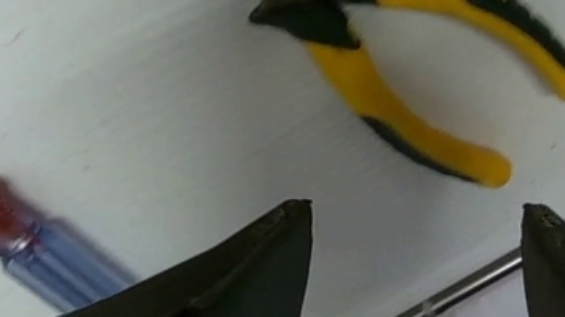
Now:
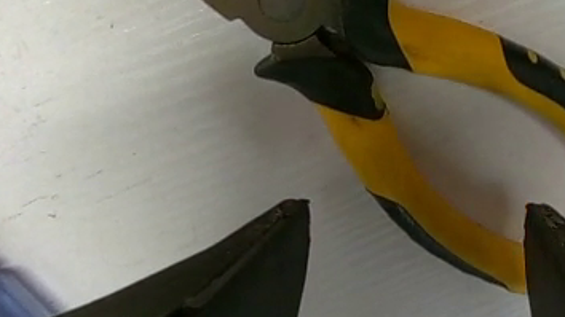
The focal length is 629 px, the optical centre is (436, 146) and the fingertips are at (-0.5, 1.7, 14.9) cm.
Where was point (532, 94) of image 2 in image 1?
[480, 16]
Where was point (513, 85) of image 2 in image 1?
[464, 9]
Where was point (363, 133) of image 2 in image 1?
[345, 63]
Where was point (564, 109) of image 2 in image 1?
[508, 25]
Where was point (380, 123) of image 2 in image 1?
[358, 52]
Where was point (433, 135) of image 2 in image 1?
[403, 58]
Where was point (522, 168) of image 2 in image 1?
[482, 81]
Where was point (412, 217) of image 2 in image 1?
[396, 132]
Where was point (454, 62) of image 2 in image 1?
out of view
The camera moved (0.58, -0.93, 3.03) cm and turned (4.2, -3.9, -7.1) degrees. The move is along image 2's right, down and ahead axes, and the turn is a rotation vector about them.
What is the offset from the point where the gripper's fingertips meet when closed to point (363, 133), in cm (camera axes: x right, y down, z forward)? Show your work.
In image 1: (345, 63)
Lens distortion: small
Without the rotation = (345, 63) rotated by (-4.2, 3.9, 7.1) degrees = (397, 102)
Parallax in x = 397 − 363 = 34 px
Pixels from centre = 397 − 436 = -39 px
Depth = (focal length × move right − pixels from centre × move ahead) / parallax = (629 × 0.58 − (-39) × 3.03) / 34 = (364.82 − (-118.17)) / 34 = 482.99 / 34 = 14.2 cm
Right of the camera = (x − centre x) × depth / focal length = (363 − 436) × 14.2 / 629 = -1.6 cm
Down from the camera = (y − centre y) × depth / focal length = (133 − 146) × 14.2 / 629 = -0.3 cm
From the fingertips = (right, down, depth) − fingertips = (-1.6, -0.3, 14.2) − (-0.5, 1.7, 14.9) = (-1.1, -2.0, -0.7) cm
Between the fingers? no
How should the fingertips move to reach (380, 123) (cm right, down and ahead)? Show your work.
In image 1: (358, 52)
Lens distortion: small
Without the rotation = (358, 52) rotated by (-4.2, 3.9, 7.1) degrees = (411, 93)
Parallax in x = 411 − 380 = 31 px
Pixels from centre = 411 − 436 = -25 px
Depth = (focal length × move right − pixels from centre × move ahead) / parallax = (629 × 0.58 − (-25) × 3.03) / 31 = (364.82 − (-75.75)) / 31 = 440.57 / 31 = 14.2 cm
Right of the camera = (x − centre x) × depth / focal length = (380 − 436) × 14.2 / 629 = -1.3 cm
Down from the camera = (y − centre y) × depth / focal length = (123 − 146) × 14.2 / 629 = -0.5 cm
From the fingertips = (right, down, depth) − fingertips = (-1.3, -0.5, 14.2) − (-0.5, 1.7, 14.9) = (-0.8, -2.2, -0.7) cm
Between the fingers? no
